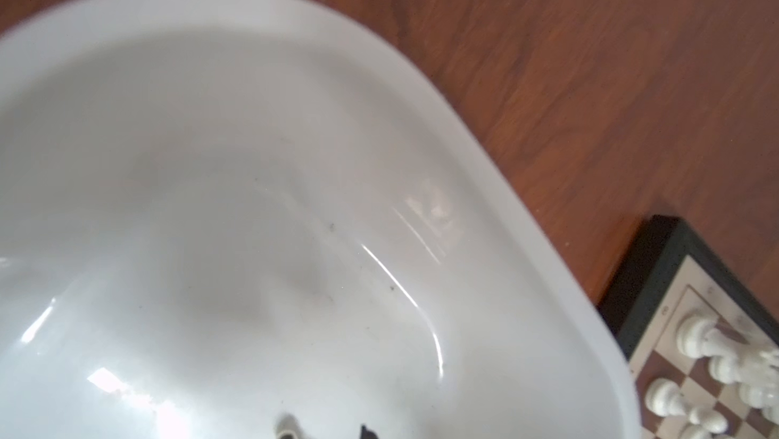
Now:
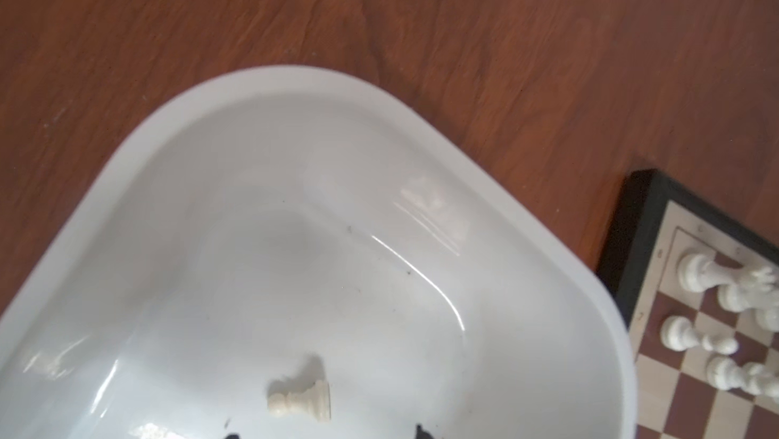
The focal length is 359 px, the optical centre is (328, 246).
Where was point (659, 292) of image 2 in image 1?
[653, 351]
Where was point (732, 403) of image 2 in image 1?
out of view
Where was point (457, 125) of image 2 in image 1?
[478, 125]
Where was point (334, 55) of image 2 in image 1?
[348, 7]
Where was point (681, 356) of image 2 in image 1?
[660, 421]
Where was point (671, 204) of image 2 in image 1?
[688, 260]
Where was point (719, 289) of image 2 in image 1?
[714, 358]
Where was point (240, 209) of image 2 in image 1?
[201, 178]
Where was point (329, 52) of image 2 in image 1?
[342, 1]
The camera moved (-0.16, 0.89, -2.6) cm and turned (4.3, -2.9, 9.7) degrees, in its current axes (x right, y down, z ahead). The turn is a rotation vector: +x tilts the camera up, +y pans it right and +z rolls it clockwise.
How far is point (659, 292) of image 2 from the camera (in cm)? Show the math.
In image 1: (653, 351)
Lens distortion: small
Without the rotation = (653, 351) rotated by (-4.3, 2.9, -9.7) degrees = (711, 324)
Shift in x = 711 - 659 = 52 px
Pixels from centre = 711 - 328 = 383 px
Depth = (focal length × move right - pixels from centre × move ahead) / shift = (359 × (-0.16) - 383 × (-2.6)) / 52 = (-57.44 - (-995.8)) / 52 = 938.36 / 52 = 18.0 cm
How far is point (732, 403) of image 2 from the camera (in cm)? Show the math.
In image 1: out of view, so can't triangulate
Depth ≈ 19.6 cm
